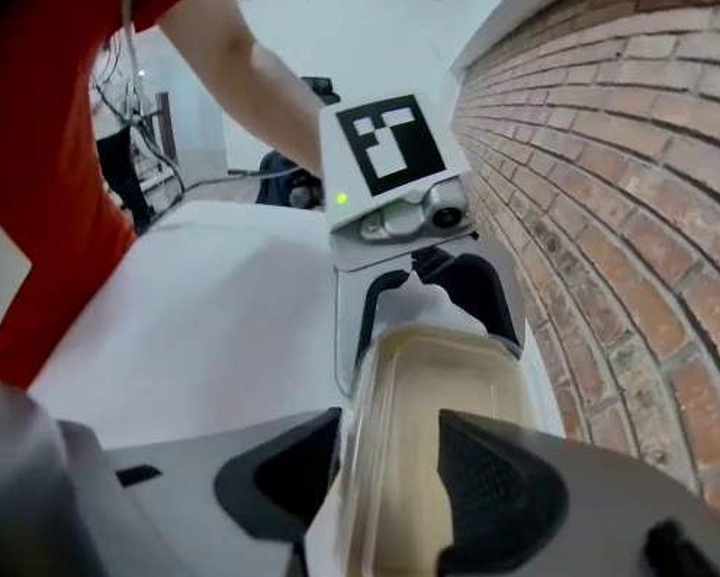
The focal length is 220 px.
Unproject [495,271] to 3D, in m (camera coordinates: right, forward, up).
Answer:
(0.102, 0.147, 0.014)

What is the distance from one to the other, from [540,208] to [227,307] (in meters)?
0.595

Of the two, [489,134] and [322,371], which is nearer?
[322,371]

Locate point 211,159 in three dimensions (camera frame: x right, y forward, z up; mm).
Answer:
(-1902, 2351, 1632)

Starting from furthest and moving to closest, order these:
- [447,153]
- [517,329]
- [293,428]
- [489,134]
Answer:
1. [489,134]
2. [517,329]
3. [447,153]
4. [293,428]

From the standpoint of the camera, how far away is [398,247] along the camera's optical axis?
144 mm

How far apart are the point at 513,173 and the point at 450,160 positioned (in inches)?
24.58

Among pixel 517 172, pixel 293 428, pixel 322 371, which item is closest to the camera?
pixel 293 428

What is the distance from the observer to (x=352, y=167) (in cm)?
11.2

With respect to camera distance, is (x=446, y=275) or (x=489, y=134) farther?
(x=489, y=134)

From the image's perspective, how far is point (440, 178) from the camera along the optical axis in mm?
117

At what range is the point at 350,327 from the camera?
137mm

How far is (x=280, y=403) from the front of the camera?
0.514ft

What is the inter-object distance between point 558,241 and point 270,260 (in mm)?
487

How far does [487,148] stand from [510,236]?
0.543 m

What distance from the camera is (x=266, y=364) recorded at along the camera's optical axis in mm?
179

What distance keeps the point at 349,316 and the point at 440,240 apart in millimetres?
82

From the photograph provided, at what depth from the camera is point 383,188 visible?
0.377 ft

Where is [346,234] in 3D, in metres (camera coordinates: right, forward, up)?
(-0.009, 0.145, 0.036)

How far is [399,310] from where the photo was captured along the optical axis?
0.760 feet

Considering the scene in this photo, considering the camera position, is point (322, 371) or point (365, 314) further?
point (322, 371)

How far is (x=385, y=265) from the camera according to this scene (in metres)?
0.145

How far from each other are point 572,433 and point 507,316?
0.859ft
